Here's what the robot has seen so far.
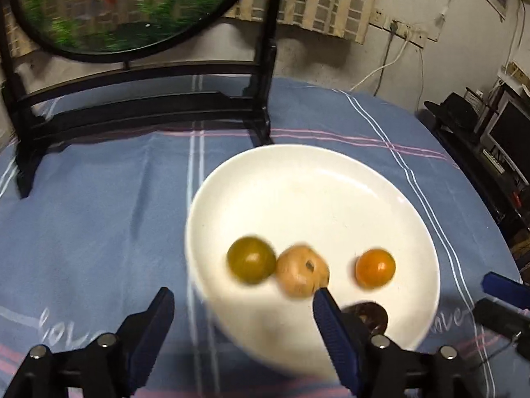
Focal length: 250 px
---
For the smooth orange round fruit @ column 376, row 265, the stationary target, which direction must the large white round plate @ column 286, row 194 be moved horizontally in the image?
Right.

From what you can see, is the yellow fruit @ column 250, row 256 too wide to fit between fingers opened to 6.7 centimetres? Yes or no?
No.

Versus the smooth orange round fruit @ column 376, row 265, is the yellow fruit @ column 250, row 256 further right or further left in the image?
Left.

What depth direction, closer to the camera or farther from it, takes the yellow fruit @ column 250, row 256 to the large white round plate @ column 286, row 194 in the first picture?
Farther.

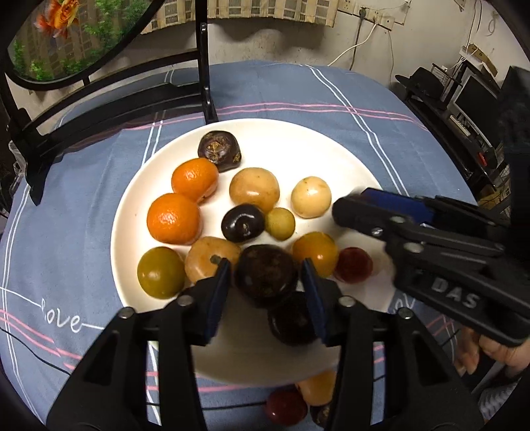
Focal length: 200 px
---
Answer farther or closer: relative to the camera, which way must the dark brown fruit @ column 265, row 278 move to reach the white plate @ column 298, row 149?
Farther.

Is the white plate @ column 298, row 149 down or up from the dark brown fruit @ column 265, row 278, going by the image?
Up.

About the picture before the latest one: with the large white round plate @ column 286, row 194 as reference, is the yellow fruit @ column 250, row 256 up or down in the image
Down.

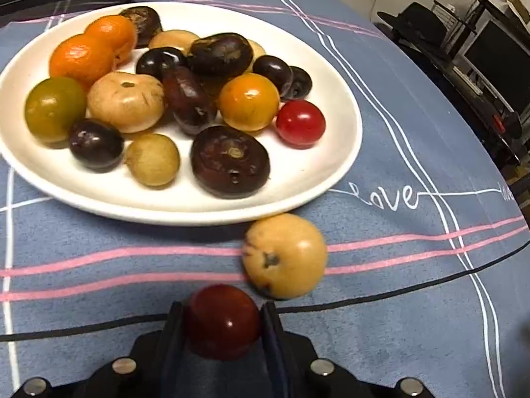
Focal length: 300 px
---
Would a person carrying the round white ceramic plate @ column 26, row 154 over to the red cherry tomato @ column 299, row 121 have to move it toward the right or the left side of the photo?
Right.

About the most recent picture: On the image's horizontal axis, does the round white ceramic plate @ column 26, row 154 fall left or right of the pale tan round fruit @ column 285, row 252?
Left.

